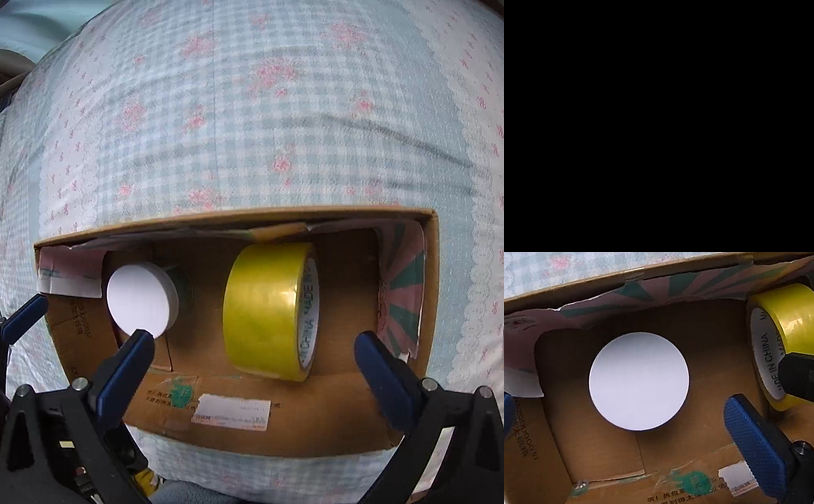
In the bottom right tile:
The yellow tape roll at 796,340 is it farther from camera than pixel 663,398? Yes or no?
no
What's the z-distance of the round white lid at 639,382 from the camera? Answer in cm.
16.7 cm
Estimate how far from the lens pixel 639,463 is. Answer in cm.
23.2 cm
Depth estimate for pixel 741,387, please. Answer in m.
0.233 m
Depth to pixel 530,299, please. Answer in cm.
11.4 cm
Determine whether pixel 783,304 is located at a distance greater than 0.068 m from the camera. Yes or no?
yes
